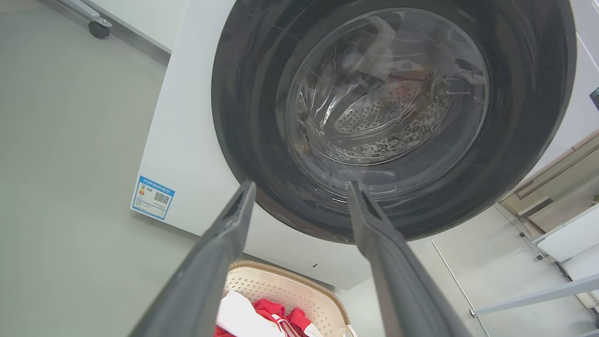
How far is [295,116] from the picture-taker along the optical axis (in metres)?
0.376

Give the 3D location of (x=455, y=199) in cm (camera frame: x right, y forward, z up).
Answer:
(27.6, 41.0, -5.5)

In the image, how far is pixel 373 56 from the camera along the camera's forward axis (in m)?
0.327

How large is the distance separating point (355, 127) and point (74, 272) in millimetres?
559

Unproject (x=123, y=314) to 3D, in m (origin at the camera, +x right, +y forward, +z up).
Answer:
(-0.314, 0.392, -0.260)

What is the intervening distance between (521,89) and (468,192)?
0.583 ft

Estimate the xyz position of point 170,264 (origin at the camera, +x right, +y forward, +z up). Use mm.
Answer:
(-279, 491, -207)

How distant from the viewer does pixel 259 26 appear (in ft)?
0.905

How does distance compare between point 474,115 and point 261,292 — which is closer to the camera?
point 474,115

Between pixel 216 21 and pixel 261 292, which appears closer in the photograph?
pixel 216 21

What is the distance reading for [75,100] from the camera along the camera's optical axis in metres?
0.632

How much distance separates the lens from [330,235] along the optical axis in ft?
1.472

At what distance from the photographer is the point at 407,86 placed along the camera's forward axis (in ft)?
1.157

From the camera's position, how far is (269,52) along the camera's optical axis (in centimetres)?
29.8

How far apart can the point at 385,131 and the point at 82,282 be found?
594 millimetres

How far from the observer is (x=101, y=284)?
0.403 m

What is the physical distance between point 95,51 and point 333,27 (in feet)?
3.110

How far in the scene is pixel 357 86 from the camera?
14.23 inches

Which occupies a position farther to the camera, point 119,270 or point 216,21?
point 119,270

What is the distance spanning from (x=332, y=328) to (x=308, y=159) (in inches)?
13.24

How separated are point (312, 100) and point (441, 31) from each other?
183 millimetres
